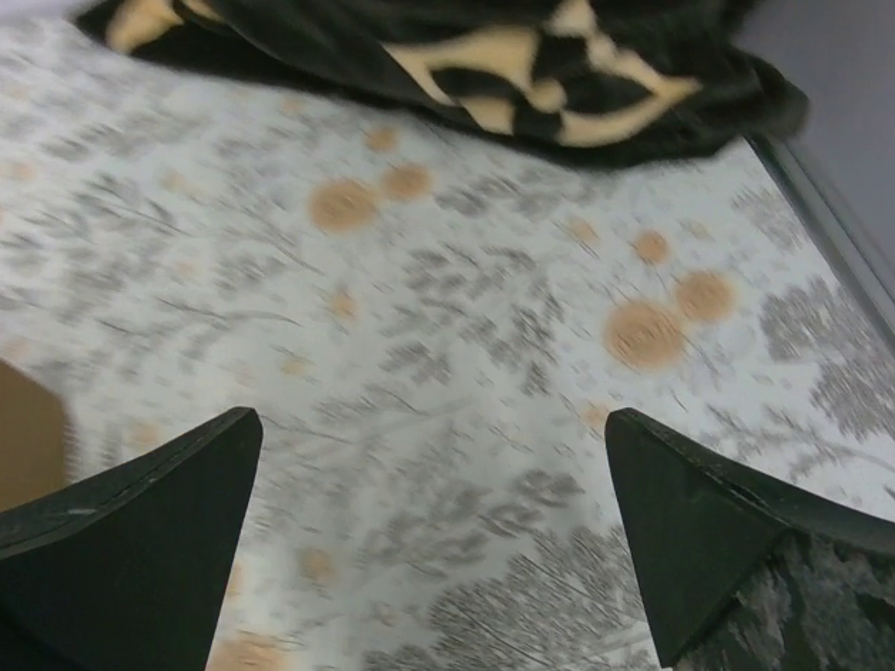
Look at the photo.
the cloth near <213, 242> lateral offset from jaws: left by 12.5 centimetres
